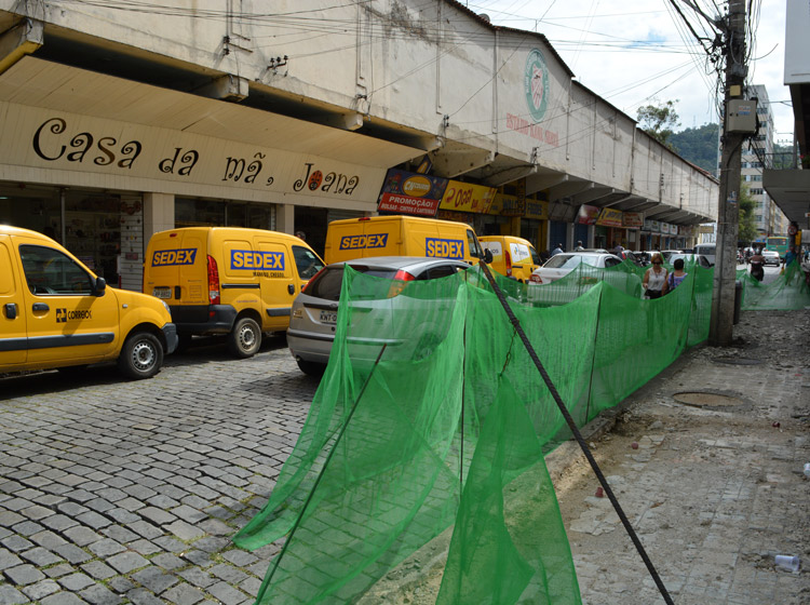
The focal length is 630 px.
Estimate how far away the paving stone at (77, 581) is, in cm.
320.1
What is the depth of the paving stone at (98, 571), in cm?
332.5
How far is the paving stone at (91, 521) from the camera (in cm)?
390.2
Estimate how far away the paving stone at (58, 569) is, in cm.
330.3
